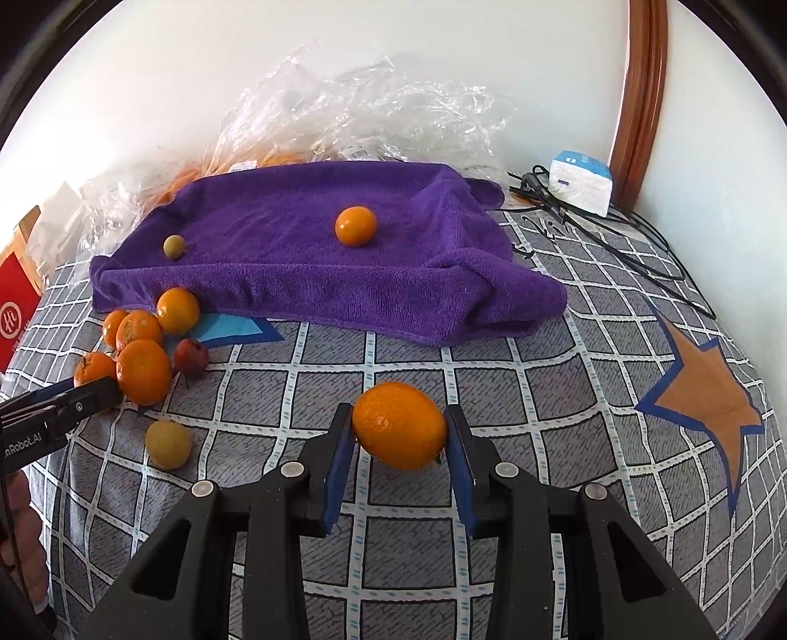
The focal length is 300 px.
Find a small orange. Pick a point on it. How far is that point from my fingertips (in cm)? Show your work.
Where the fingertips would meet: at (401, 419), depth ≈ 12.9 cm
Small orange: at (397, 423), depth ≈ 9.6 cm
Ahead = object depth - fingertip depth = 9.6 - 12.9 = -3.3 cm
Right of the fingertips ≈ -0.2 cm
Down from the fingertips ≈ -0.8 cm
Distance = √(ahead² + right² + down²) = √((-3.3)² + (-0.2)² + (-0.8)²) = 3.4 cm
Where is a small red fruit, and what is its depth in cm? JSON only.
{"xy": [192, 356], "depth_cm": 14.7}
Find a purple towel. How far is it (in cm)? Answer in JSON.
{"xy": [436, 276], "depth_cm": 15.4}
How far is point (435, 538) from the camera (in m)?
0.105
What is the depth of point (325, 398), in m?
0.150
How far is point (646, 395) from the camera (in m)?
0.141
